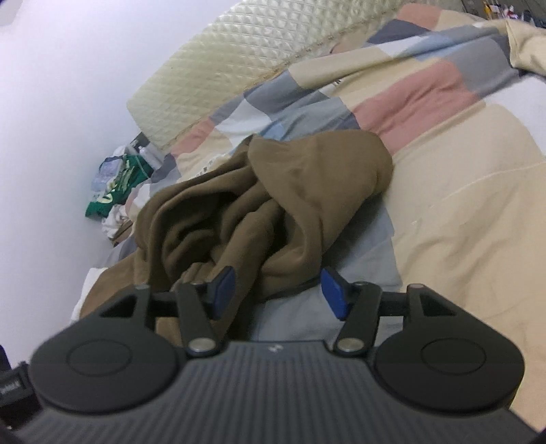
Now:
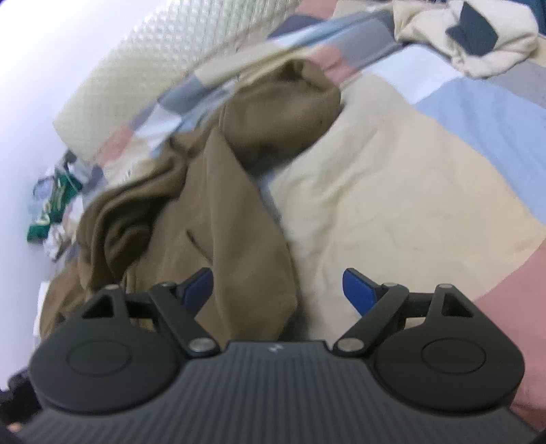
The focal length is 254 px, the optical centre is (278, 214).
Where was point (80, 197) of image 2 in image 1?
[148, 184]
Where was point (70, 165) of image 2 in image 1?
[142, 147]
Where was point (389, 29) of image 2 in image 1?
[504, 52]
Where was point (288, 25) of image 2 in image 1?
[389, 31]
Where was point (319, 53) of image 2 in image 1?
[434, 68]
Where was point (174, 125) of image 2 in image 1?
[262, 125]
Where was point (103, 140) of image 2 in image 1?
[180, 128]
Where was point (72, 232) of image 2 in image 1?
[134, 219]
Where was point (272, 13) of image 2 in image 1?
[369, 15]
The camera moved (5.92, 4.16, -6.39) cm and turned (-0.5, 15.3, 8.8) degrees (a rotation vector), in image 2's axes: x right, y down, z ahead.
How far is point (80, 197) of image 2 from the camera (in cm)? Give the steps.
Same point in image 1: (148, 184)
Lens distortion: too large to triangulate
Estimated depth: about 85.5 cm
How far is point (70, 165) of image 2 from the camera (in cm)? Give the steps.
Same point in image 1: (142, 147)
Lens distortion: too large to triangulate
Estimated depth: about 112.8 cm
